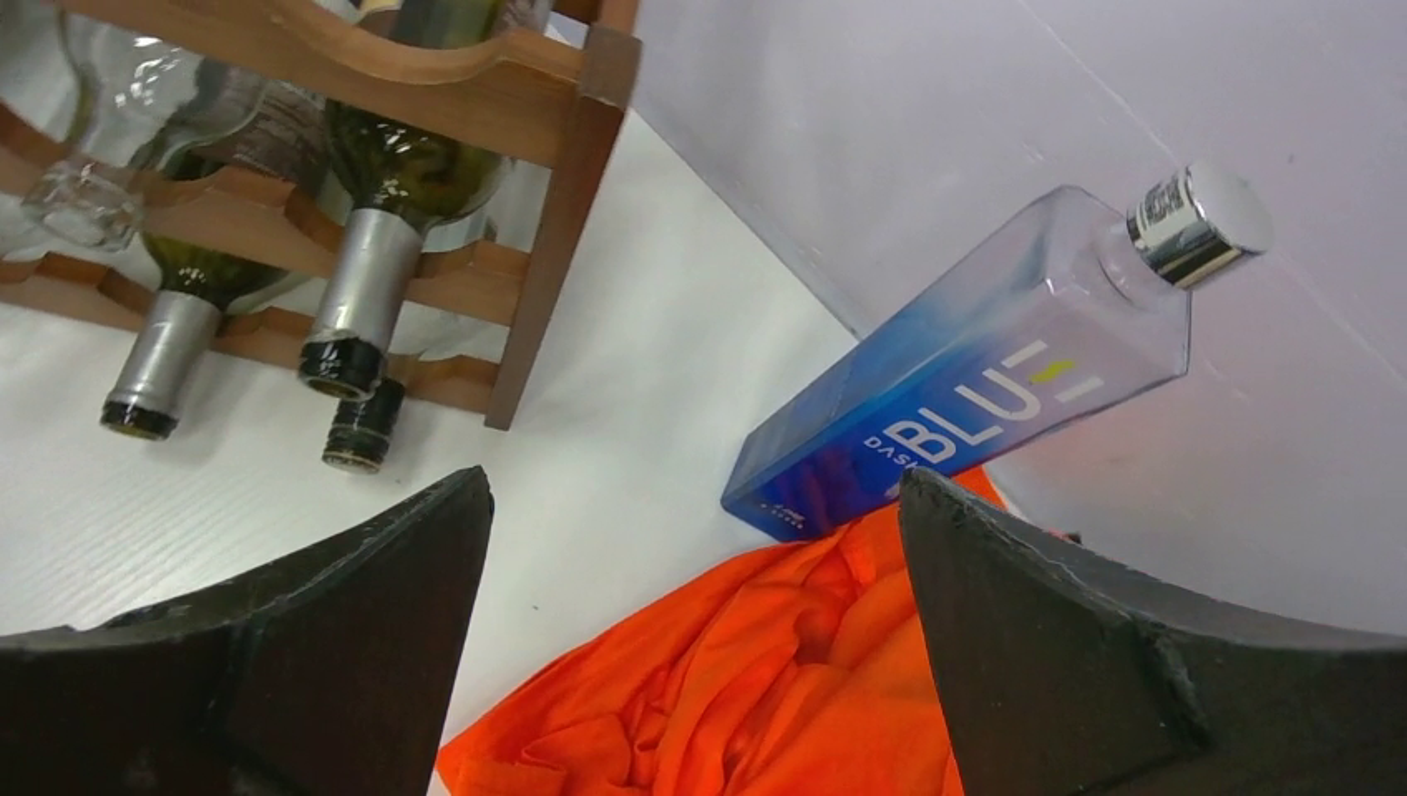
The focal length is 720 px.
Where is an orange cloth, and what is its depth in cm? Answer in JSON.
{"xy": [747, 664], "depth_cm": 36.5}
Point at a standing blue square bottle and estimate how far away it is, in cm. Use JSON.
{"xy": [963, 407], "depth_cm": 28.5}
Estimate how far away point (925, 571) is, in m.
0.132
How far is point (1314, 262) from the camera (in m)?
0.353
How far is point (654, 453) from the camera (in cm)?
45.4
